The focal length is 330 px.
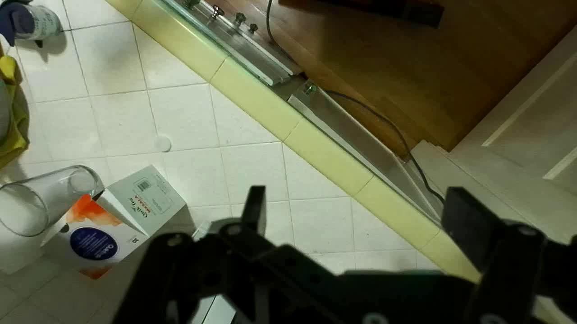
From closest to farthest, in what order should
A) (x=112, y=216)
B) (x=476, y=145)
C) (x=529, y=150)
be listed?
1. (x=112, y=216)
2. (x=529, y=150)
3. (x=476, y=145)

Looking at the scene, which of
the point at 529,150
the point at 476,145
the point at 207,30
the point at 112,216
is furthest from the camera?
the point at 476,145

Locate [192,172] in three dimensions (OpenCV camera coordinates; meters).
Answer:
(-0.177, 0.016, 0.597)

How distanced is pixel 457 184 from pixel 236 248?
3.927 feet

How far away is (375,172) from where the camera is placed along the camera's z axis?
58.7cm

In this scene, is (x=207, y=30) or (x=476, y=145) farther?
(x=476, y=145)

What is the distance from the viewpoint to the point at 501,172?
41.76 inches

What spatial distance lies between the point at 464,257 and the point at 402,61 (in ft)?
3.201

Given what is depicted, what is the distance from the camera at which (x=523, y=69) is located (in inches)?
51.15

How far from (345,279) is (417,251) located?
22.20 inches

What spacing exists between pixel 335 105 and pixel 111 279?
935 mm

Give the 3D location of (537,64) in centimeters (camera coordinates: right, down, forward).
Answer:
(96.3, -38.8, 129.3)

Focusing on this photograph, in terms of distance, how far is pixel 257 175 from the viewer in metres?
0.585

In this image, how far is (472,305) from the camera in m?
0.075

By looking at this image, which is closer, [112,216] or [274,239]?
[112,216]

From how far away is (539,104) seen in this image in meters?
1.122

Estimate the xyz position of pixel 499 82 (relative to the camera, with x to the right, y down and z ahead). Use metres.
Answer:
(0.836, -0.326, 1.326)

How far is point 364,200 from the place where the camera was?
0.576 m

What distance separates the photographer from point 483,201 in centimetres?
100.9

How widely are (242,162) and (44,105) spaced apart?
1.211ft

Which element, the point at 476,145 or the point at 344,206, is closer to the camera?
the point at 344,206

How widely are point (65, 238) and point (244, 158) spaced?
290 mm

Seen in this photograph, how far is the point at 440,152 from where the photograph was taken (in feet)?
4.468
